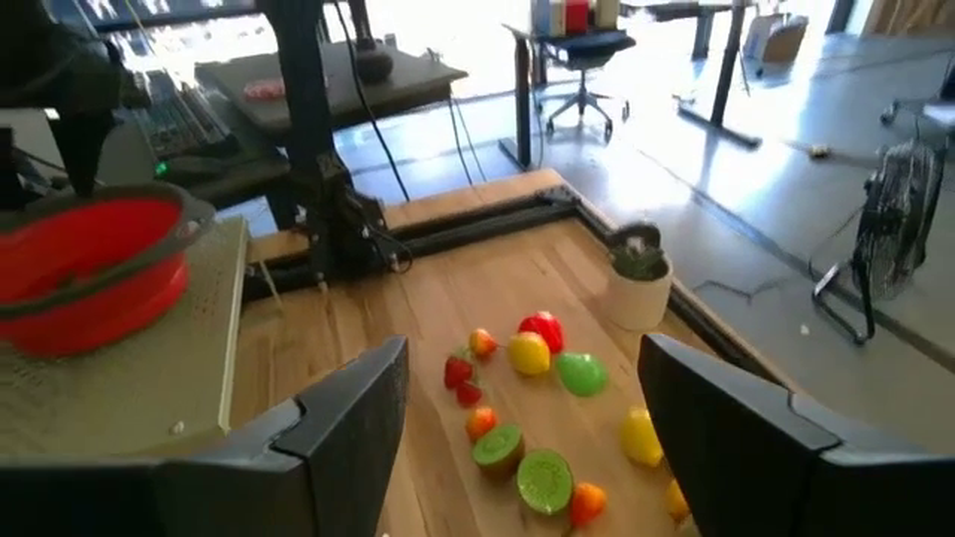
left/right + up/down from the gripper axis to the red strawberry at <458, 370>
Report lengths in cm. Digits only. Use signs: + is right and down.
-4.2, 23.6
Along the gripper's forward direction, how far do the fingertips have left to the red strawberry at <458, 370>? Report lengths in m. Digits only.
0.362
